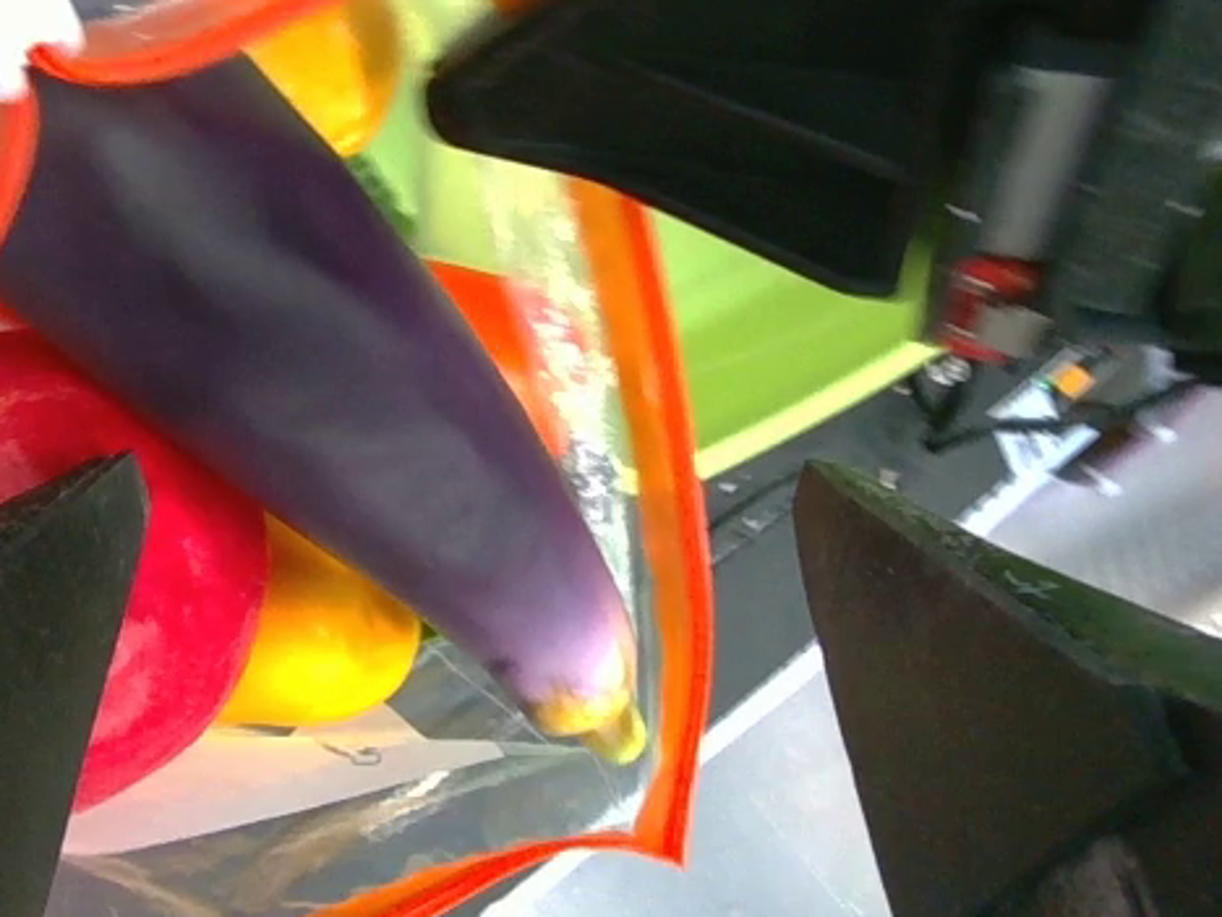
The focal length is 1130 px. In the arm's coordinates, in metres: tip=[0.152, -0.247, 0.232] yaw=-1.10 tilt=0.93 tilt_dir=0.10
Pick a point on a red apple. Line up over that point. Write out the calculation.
Red apple: pixel (1, 419)
Going straight down, the gripper lands at: (425, 469)
Gap right in the image ≈ -0.056 m
Gap up in the image ≈ 0.008 m
Image right, in the arm's axes = (cos(yaw), sin(yaw)) = (cos(-1.10), sin(-1.10)) = (0.454, -0.891)
Image up, in the arm's axes = (-sin(yaw), cos(yaw)) = (0.891, 0.454)
Move = gap right × image right + gap up × image up = -0.056 × (0.454, -0.891) + 0.008 × (0.891, 0.454) = (-0.018, 0.054) m
Target = tip + move = (0.152, -0.247) + (-0.018, 0.054) = (0.134, -0.193) m
Distance to move = √((-0.018)² + 0.054²) = 0.057 m
Lined up before moving (within 0.02 m)? 0.057 ≥ 0.02, so no
